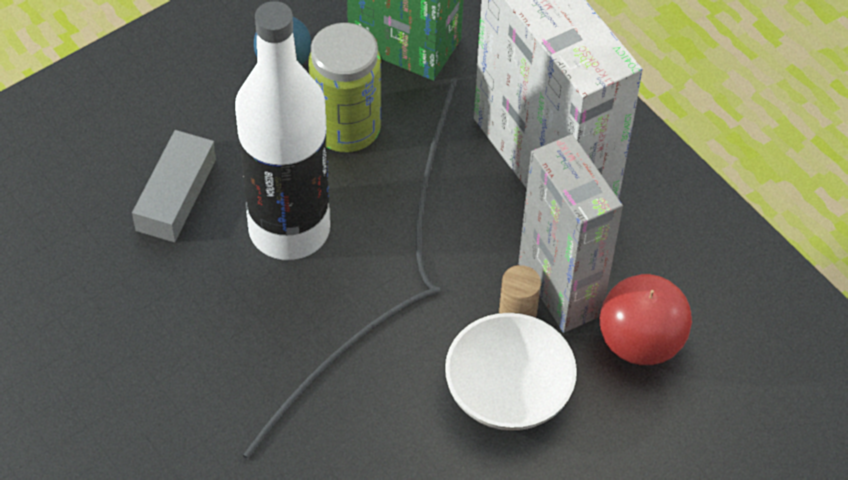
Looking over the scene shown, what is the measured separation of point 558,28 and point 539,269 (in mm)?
221

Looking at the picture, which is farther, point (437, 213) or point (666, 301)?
point (437, 213)

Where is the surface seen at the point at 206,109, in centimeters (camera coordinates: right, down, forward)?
(-21.3, -12.8, 180.8)

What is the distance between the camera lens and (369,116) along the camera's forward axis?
1.74m

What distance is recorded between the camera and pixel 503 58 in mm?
1675

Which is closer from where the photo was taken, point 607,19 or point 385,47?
point 385,47

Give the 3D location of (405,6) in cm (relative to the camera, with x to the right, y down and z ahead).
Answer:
(-1.8, -22.3, 176.3)

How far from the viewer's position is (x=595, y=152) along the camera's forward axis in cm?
164.2

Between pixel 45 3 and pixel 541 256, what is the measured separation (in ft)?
5.17

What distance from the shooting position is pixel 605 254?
159.3 cm

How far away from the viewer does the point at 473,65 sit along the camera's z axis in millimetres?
1845

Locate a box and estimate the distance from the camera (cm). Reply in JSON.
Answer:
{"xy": [569, 231], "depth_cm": 155.9}

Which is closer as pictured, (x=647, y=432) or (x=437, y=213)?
(x=647, y=432)

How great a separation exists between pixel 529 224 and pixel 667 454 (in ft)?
0.77

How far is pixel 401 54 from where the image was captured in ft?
5.99

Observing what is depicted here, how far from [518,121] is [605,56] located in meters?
0.15

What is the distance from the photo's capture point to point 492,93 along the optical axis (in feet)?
5.70

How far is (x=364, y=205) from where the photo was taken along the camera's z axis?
1748mm

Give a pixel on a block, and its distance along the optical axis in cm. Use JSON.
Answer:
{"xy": [174, 186], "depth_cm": 172.0}
